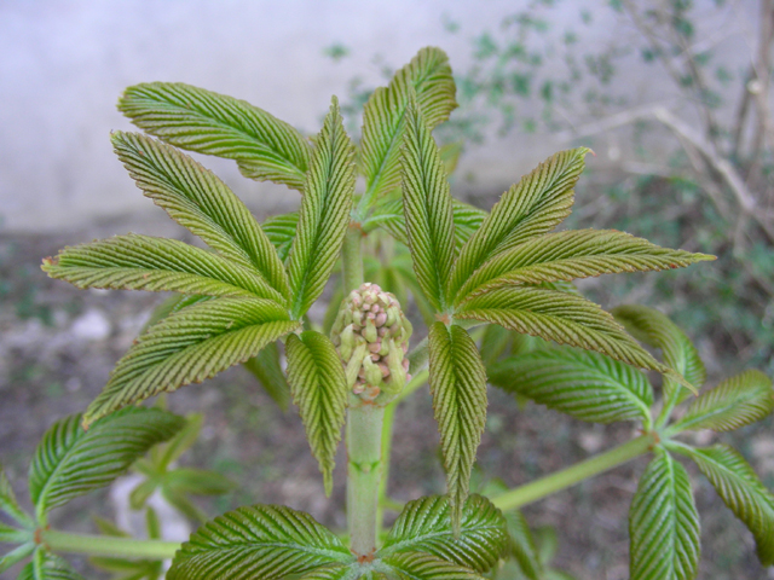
Along the viewing direction, how far away is the green leaflet near <573, 259>? Reply in plain English.
Answer:
Around 205 mm.
Not the pixel distance, the real one: how far is the green stem near <575, 474> from the green leaflet near <573, 259>? Reply in plain English.
Answer:
Roughly 94 mm in a straight line.
Check whether the distance from the camera to the unopened flower bud exceeds 89 mm. Reply YES or NO.
Answer:
YES
In this picture, how far from the camera is the surface at <387, 312>? Reply in plain English.
Answer:
That's 213 mm.
200 mm: is the green stem near <575, 474> farther than that from the camera? Reply YES or NO.
Answer:
YES
Tell me the distance from the viewpoint to the surface at <278, 157>. Reply in plain English.
Answer:
Its depth is about 246 mm.
Depth reading at the surface at <529, 203>? Reply in plain English.
Answer:
I'd estimate 219 mm.
what is distance of the surface at <144, 419> to the camera
Reply in plain English.
Answer:
It's about 275 mm away.
